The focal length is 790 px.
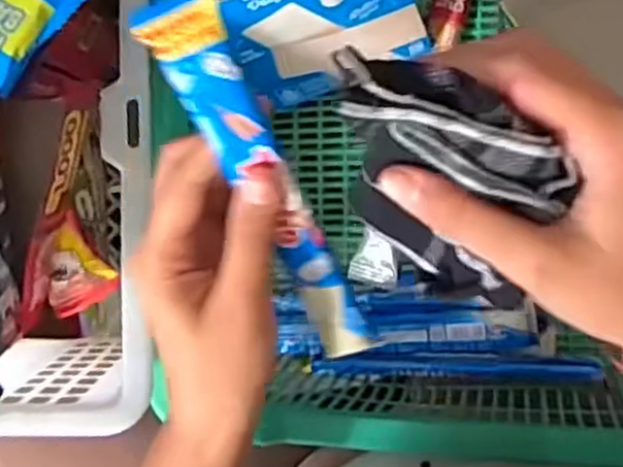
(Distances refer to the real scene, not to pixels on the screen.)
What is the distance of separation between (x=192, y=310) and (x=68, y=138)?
14.6 centimetres

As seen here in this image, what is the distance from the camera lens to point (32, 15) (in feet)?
1.04

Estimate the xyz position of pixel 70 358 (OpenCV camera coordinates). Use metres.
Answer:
(-0.152, 0.079, 0.498)

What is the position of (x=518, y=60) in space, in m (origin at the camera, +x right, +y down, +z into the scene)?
(0.067, -0.056, 0.253)

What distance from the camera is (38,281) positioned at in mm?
428

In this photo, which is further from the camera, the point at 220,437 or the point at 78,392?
the point at 78,392

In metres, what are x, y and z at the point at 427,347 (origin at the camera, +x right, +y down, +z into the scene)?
(0.072, 0.070, 0.488)

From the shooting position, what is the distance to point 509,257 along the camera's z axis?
265 mm

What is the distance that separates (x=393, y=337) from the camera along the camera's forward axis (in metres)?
0.49

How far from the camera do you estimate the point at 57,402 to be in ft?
1.36

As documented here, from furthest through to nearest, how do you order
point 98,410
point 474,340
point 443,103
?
point 474,340, point 98,410, point 443,103

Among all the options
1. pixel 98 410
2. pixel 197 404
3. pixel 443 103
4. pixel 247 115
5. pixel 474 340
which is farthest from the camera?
pixel 474 340

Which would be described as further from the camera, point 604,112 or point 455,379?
point 455,379

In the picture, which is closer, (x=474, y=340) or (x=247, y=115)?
(x=247, y=115)

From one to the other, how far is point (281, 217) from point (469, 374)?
0.742 ft

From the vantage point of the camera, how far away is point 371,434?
0.43 meters

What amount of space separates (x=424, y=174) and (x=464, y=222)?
2.1cm

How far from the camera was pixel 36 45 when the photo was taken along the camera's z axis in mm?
318

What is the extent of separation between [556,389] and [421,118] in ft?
0.93

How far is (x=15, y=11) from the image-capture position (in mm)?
317

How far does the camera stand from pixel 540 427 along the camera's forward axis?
1.396 feet

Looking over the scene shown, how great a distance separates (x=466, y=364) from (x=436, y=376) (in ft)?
0.07

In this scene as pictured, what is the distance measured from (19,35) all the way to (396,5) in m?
0.21
